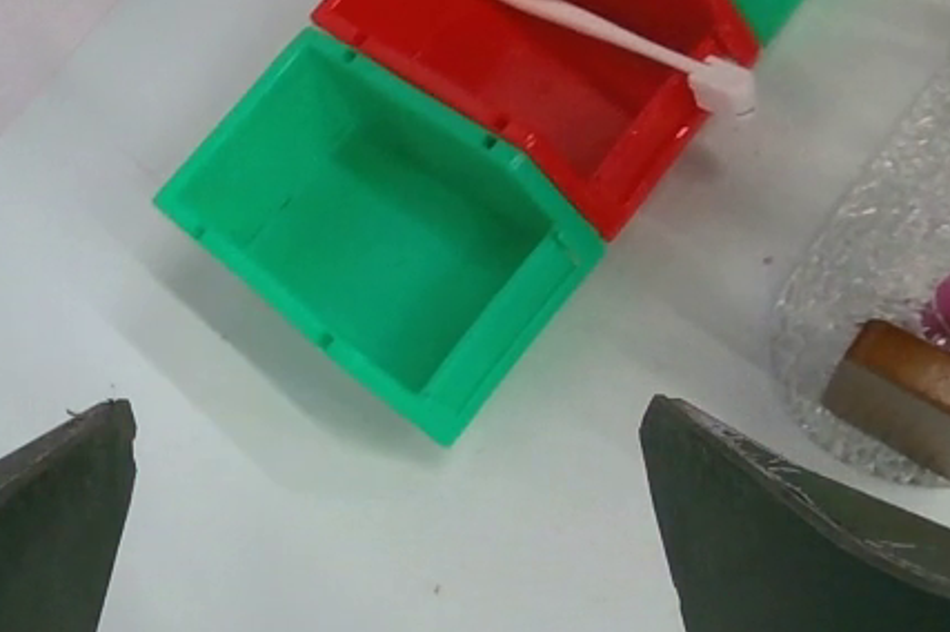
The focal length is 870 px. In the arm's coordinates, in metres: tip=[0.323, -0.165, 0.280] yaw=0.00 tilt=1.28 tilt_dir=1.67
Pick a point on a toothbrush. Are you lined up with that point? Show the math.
Toothbrush: pixel (724, 87)
Spot straight below the gripper: (586, 552)
Gap right in the image ≈ 0.083 m
Gap up in the image ≈ 0.186 m
Image right, in the arm's axes = (cos(yaw), sin(yaw)) = (cos(0.00), sin(0.00)) = (1.000, 0.000)
Image up, in the arm's axes = (-sin(yaw), cos(yaw)) = (0.000, 1.000)
Move = gap right * image right + gap up * image up = 0.083 * (1.000, 0.000) + 0.186 * (0.000, 1.000) = (0.083, 0.186) m
Goal = tip + move = (0.323, -0.165) + (0.083, 0.186) = (0.406, 0.021) m
Distance to move = sqrt(0.083^2 + 0.186^2) = 0.204 m
Lined up (within 0.02 m)? 0.204 >= 0.02, so no
